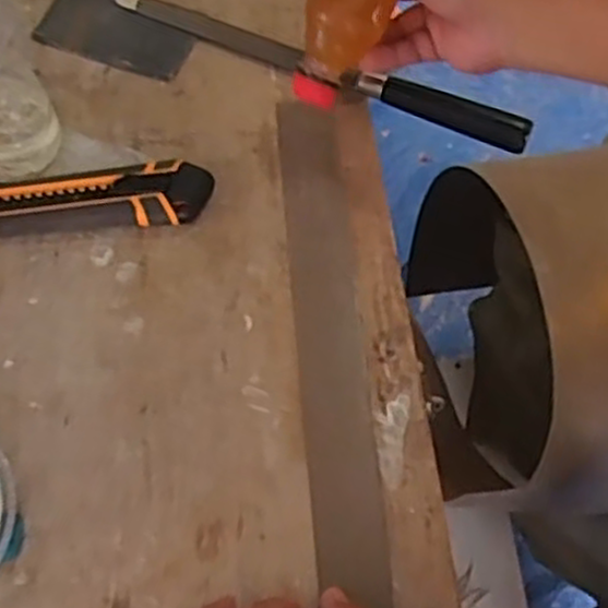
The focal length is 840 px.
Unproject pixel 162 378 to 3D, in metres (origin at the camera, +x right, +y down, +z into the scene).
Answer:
(-0.086, 0.045, 0.515)

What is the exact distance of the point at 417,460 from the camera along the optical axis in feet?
1.631

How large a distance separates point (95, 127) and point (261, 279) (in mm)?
170

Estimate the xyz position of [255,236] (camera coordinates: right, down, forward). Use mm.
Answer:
(-32, -45, 559)

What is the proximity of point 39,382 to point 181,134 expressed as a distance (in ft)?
0.656

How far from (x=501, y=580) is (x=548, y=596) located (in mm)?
170

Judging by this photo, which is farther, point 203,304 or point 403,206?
point 403,206

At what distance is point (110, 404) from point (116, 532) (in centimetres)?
7.5

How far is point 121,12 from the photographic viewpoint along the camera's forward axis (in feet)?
2.102

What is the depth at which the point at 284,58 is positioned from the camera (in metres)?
0.624

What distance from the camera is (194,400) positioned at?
0.511m

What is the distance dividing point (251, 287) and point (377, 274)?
0.270ft

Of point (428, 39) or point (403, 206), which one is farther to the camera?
point (403, 206)

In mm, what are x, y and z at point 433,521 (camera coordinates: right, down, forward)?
(75, 124, 483)

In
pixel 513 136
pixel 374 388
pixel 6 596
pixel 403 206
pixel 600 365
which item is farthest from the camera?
pixel 403 206

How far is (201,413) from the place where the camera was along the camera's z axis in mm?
508

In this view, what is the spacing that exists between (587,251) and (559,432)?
0.506 ft

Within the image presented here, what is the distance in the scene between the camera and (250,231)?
1.837 feet

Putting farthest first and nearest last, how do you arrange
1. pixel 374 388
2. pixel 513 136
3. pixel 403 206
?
pixel 403 206 > pixel 513 136 > pixel 374 388

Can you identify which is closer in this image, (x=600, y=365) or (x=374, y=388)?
(x=374, y=388)

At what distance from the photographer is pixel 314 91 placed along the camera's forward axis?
53.8cm

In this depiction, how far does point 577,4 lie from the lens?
17.12 inches

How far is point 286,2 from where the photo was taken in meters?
0.652
